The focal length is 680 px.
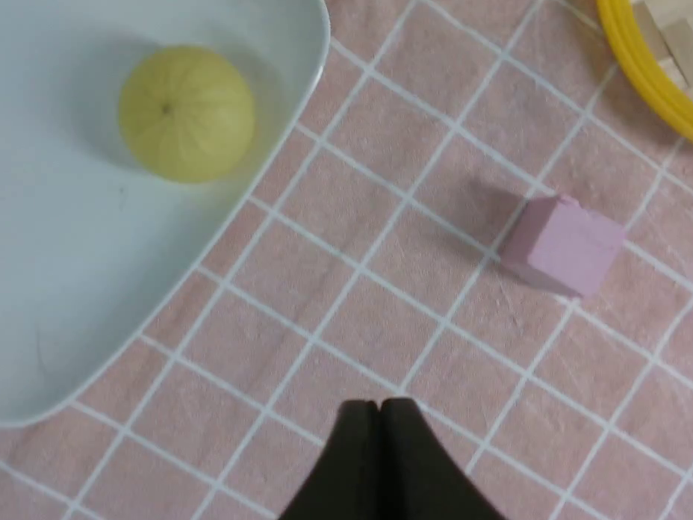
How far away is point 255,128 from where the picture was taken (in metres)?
0.294

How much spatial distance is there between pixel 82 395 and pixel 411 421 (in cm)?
23.5

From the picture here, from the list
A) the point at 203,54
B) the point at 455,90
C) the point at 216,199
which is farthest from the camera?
the point at 455,90

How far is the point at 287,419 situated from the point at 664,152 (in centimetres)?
22.0

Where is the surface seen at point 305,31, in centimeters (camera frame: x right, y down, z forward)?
(-1.7, -9.6, 28.8)

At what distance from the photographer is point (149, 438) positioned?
302 millimetres

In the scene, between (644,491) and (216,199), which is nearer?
(216,199)

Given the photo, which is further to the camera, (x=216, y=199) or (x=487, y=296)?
(x=487, y=296)

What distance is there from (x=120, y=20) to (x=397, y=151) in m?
0.133

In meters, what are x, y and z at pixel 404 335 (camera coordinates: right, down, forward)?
(0.027, 0.035, 0.315)

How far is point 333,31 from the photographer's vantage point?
310 mm

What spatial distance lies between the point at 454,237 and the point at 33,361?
0.193 metres

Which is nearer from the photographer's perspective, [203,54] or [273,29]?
[203,54]

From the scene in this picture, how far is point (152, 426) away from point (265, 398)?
0.168 feet

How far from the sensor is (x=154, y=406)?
0.992 feet

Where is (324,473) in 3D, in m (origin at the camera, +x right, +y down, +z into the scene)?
(-0.003, 0.028, 0.089)

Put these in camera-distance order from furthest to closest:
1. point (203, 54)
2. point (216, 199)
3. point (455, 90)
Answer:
1. point (455, 90)
2. point (216, 199)
3. point (203, 54)

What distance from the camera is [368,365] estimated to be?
1.027 ft

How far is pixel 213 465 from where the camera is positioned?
12.00 inches

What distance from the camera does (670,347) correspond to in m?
0.328

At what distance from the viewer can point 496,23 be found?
0.318m

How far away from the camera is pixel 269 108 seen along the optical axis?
11.56 inches

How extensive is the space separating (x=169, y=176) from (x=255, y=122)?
0.149 feet
